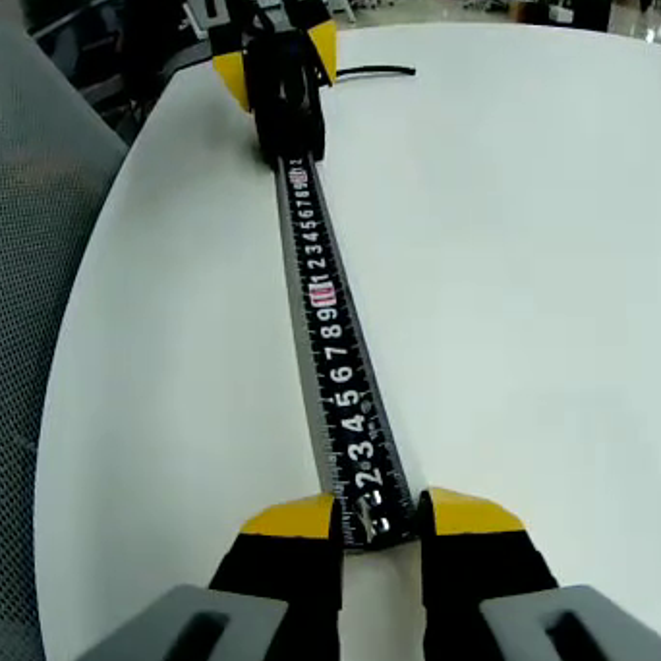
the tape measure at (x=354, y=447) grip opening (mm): 26
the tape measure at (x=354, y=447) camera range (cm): 13
